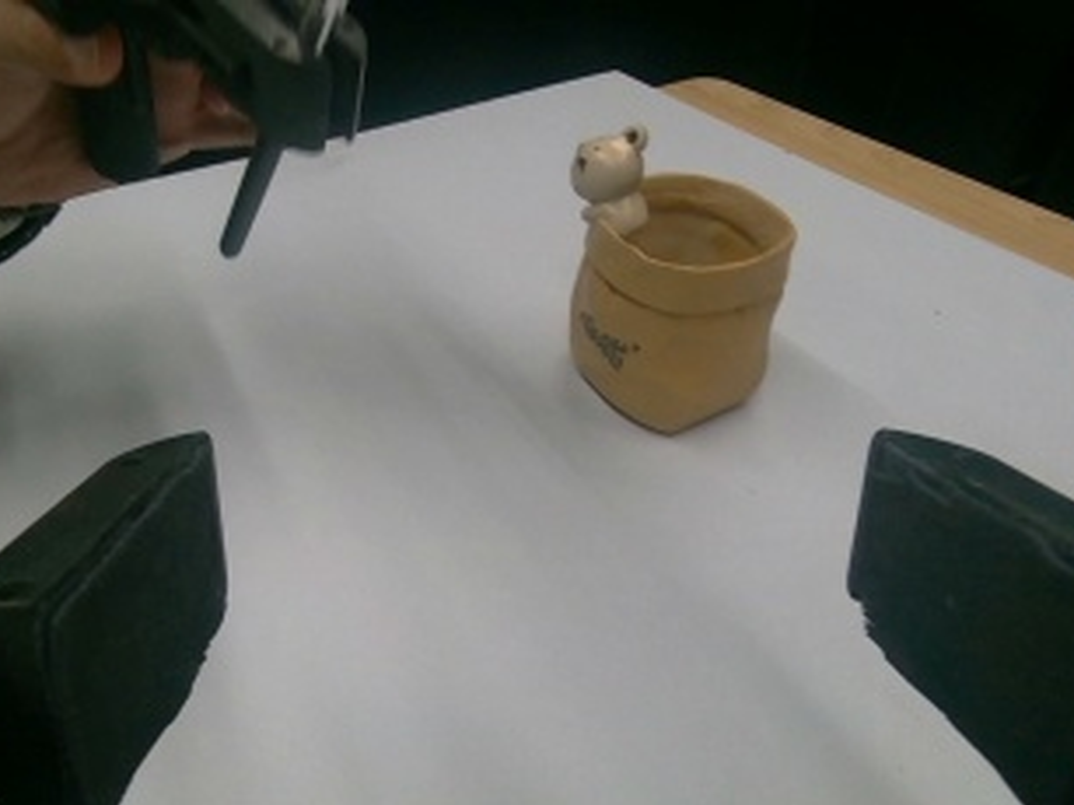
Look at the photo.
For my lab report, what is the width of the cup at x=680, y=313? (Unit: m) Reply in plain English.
The physical width of the cup at x=680, y=313 comes out to 0.079 m.
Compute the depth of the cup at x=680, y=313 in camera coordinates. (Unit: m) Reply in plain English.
The cup at x=680, y=313 is at a depth of 0.272 m.
